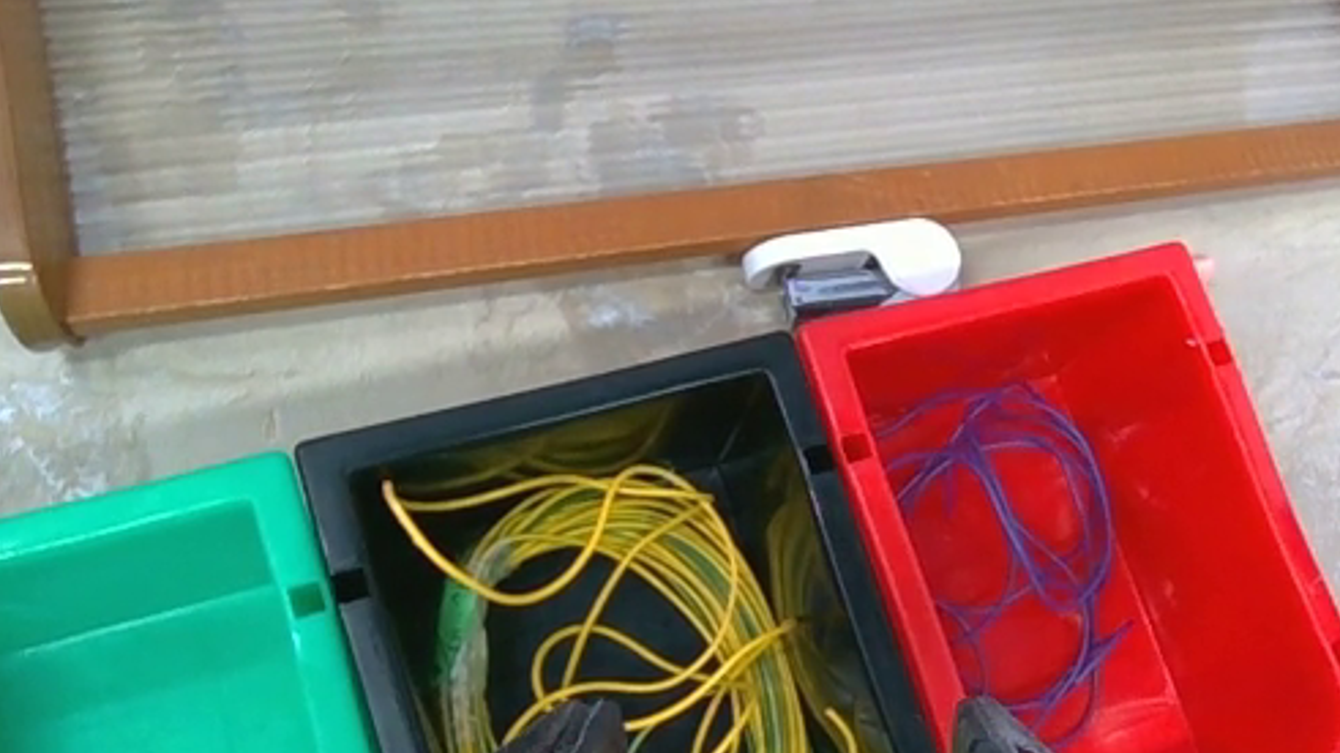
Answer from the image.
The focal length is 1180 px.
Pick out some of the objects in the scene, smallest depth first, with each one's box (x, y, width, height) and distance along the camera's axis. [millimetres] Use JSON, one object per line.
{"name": "white plastic device", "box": [742, 218, 221, 98], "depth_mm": 372}
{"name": "purple cable", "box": [879, 385, 251, 363], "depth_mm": 376}

